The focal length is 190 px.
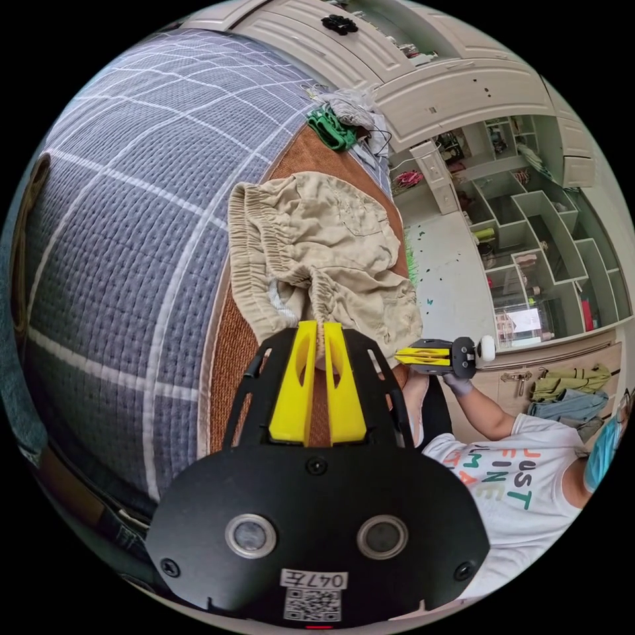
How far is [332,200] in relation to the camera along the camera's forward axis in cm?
55.8

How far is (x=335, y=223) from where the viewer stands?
55.7 centimetres

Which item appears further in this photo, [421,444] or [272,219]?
[421,444]

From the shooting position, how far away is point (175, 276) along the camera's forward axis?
24.2cm

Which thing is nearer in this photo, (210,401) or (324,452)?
(324,452)

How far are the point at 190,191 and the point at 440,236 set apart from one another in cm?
319.9

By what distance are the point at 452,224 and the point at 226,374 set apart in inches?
133.69

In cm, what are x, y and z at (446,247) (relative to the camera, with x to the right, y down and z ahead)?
(190.8, -114.0, 228.5)

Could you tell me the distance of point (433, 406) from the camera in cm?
77.7

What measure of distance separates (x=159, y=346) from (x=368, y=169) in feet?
5.122

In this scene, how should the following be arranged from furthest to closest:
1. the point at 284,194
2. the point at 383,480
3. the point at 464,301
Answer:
the point at 464,301
the point at 284,194
the point at 383,480

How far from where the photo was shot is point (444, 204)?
213.3 cm

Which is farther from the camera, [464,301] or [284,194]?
[464,301]

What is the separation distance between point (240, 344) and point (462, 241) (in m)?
3.144

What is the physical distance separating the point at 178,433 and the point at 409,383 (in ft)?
2.746

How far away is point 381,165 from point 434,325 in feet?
6.547

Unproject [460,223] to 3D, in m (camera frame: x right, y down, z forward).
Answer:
(2.190, -1.550, 2.153)

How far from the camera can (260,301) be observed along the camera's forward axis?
330mm

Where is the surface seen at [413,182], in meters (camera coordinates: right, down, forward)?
(1.152, -1.707, 1.715)

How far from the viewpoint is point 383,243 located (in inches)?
30.28

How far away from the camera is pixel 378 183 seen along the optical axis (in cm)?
109.7

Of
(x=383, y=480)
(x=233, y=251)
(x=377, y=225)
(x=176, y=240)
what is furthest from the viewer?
(x=377, y=225)

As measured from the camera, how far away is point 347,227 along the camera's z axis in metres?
0.610
